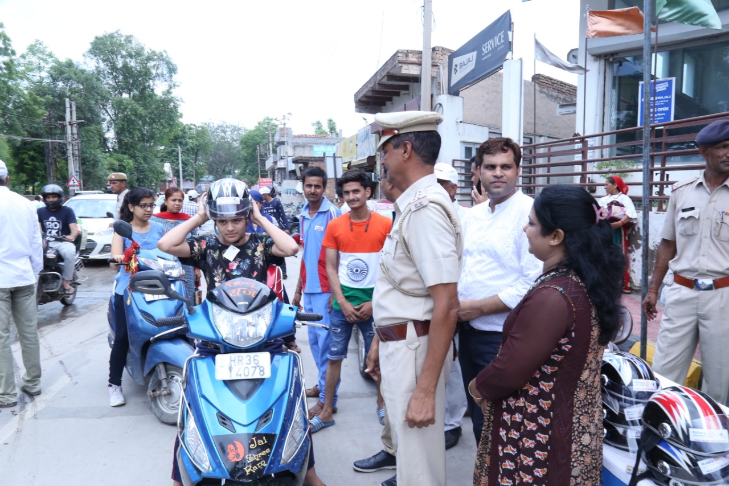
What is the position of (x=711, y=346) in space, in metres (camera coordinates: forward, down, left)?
(2.89, 0.60, -2.02)

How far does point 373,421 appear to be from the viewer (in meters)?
4.09

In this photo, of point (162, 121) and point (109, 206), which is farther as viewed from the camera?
point (162, 121)

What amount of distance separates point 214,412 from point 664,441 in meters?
1.83

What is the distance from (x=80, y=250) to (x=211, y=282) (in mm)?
8467

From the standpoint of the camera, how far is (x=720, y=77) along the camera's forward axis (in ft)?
29.1

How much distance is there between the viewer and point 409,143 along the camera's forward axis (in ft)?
6.95

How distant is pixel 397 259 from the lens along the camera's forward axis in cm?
208

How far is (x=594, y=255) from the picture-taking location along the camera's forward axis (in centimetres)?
173

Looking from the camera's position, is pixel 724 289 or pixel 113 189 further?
pixel 113 189

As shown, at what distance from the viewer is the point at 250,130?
260 ft

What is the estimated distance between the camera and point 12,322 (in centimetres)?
741

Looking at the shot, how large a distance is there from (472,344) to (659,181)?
5753 millimetres

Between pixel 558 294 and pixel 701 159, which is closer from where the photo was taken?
pixel 558 294

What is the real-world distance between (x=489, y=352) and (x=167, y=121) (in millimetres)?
44841

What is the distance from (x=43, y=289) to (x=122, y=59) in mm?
40591

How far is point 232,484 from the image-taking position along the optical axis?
2135 mm

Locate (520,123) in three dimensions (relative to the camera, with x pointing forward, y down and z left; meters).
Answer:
(10.48, -2.51, -3.29)

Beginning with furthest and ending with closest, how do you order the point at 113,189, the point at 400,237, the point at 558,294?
the point at 113,189 → the point at 400,237 → the point at 558,294

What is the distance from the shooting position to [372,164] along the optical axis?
2108 cm

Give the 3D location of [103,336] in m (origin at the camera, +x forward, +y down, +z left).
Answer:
(6.51, 1.22, 3.41)

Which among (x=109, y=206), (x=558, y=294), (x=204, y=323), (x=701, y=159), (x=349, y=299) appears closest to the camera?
(x=558, y=294)

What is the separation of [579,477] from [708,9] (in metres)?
2.61
